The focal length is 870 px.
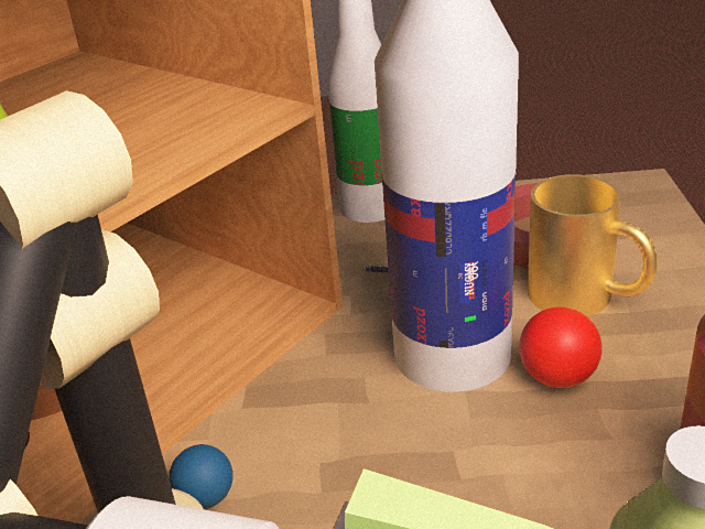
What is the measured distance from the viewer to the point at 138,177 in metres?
0.541

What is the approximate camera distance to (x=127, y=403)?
16.72 inches

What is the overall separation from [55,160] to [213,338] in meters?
0.353

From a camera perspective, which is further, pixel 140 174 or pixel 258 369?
pixel 258 369

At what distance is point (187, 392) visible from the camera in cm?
63.2

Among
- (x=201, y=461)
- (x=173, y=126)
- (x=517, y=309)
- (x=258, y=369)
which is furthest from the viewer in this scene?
(x=517, y=309)

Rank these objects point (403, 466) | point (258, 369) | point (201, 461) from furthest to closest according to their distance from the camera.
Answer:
point (258, 369)
point (403, 466)
point (201, 461)

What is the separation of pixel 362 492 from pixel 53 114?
0.200 metres

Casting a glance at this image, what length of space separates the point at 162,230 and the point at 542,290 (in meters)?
0.362

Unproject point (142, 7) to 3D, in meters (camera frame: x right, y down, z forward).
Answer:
(-0.165, -0.202, 0.682)

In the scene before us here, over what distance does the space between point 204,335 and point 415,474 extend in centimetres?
22.0

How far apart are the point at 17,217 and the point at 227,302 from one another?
0.394 m

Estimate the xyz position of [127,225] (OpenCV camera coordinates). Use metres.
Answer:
(-0.221, -0.038, 0.851)

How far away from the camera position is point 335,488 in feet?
1.815

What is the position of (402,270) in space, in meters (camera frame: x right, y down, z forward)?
(0.034, 0.004, 0.584)

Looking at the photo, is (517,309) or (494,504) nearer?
(494,504)

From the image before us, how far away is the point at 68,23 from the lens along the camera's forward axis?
0.747 metres

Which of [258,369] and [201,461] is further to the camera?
[258,369]

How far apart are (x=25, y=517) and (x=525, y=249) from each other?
49.6cm

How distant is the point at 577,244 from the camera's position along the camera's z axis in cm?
64.6

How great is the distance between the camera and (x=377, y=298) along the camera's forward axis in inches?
28.59

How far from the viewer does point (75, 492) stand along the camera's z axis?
0.559 meters

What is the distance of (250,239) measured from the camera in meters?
0.742
